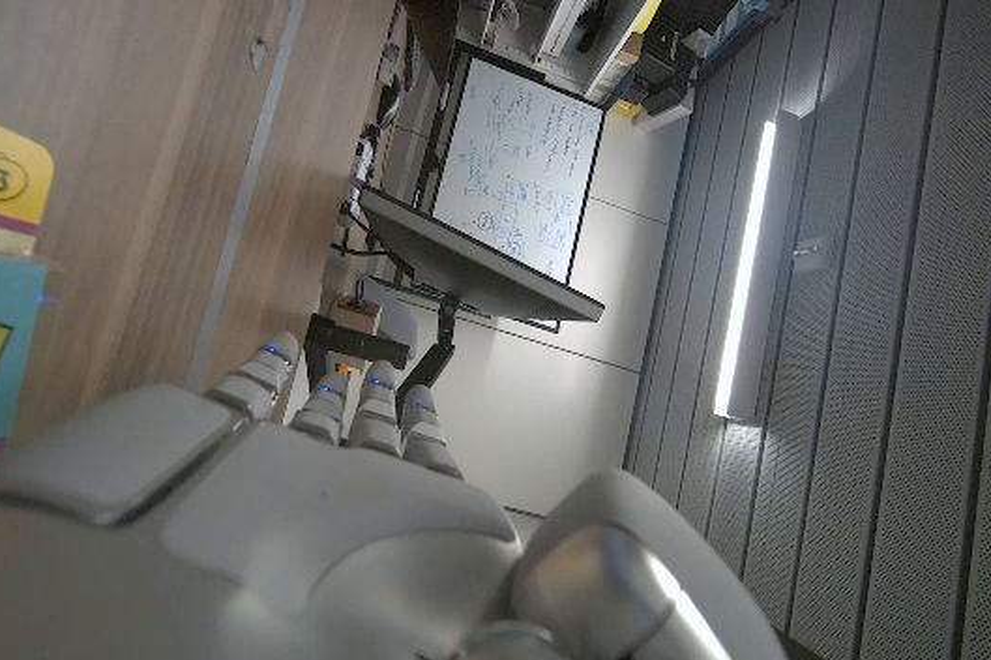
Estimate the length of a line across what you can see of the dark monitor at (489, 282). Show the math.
True size ≈ 32.4 cm
Opposite edges: (369, 222), (565, 320)
Size in the image = √((565 − 369)² + (320 − 222)²) = 219 px
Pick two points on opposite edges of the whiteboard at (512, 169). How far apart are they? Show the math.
True size ≈ 70.7 cm
Opposite edges: (448, 153), (586, 187)
Size in the image = √((586 − 448)² + (187 − 153)²) = 142 px
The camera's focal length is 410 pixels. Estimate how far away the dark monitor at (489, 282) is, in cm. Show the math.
Depth = focal length × true size / size in the image = 410 × 32.4 / 219 = 60.7 cm
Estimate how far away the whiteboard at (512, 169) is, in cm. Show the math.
Depth = focal length × true size / size in the image = 410 × 70.7 / 142 = 204.1 cm
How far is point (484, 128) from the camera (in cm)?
199.4
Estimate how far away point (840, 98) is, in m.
1.608
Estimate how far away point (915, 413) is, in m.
1.176
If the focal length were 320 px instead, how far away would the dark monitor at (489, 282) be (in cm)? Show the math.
Depth = focal length × true size / size in the image = 320 × 32.4 / 219 = 47.3 cm
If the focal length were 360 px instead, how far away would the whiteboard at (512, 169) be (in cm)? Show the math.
Depth = focal length × true size / size in the image = 360 × 70.7 / 142 = 179.2 cm
